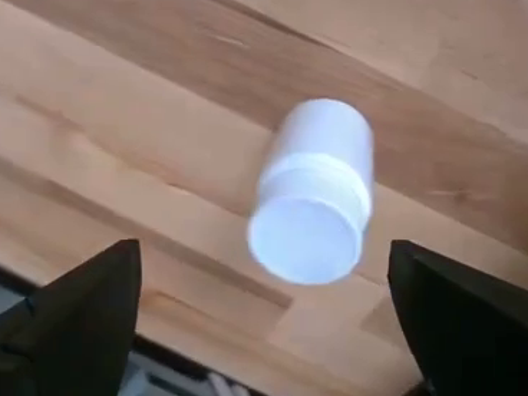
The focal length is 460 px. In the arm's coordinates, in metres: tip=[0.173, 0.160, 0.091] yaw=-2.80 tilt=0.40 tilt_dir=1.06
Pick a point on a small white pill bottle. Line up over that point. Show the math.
Small white pill bottle: pixel (313, 191)
Spot straight below the gripper: (305, 158)
Error right in the picture ~ 0.005 m
Error up in the picture ~ -0.005 m
Picture right, in the arm's axes = (cos(yaw), sin(yaw)) = (cos(-2.80), sin(-2.80)) = (-0.942, -0.335)
Picture up, in the arm's axes = (-sin(yaw), cos(yaw)) = (0.335, -0.942)
Move = error right * picture right + error up * picture up = 0.005 * (-0.942, -0.335) + (-0.005) * (0.335, -0.942) = (-0.006, 0.003) m
Goal = tip + move = (0.173, 0.160) + (-0.006, 0.003) = (0.167, 0.163) m
Length of the move = sqrt((-0.006)**2 + 0.003**2) = 0.007 m
Lined up before the move (within 0.02 m)? 0.007 < 0.02, so yes
